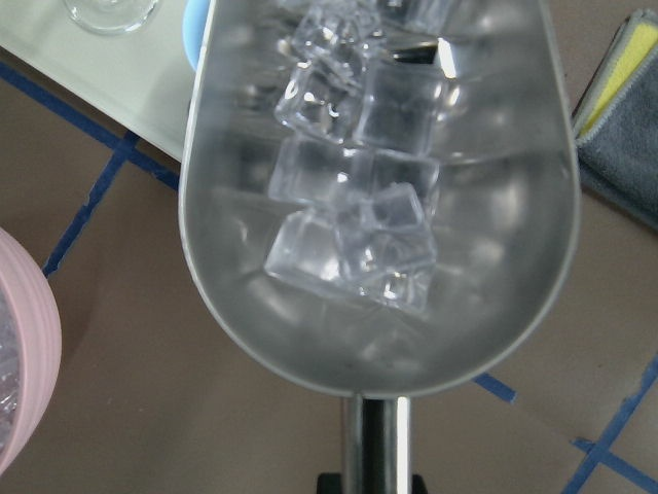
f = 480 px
The real-world distance between the point at 422,300 and the point at 331,417 is approximately 23.0 centimetres.
The point at 190,413 has a depth from the camera of 33.7 centimetres.
In this image, the depth of the point at 422,300 is roughly 13.5 centimetres.
Measured from the camera, the point at 630,65 is 32.2 centimetres away.
The point at 184,279 and the point at 630,65 are 34.0 centimetres apart.
The camera is separated from the point at 184,279 by 33.3 centimetres.
Straight-line distance, the point at 148,417 to the point at 637,24: 43.5 centimetres.
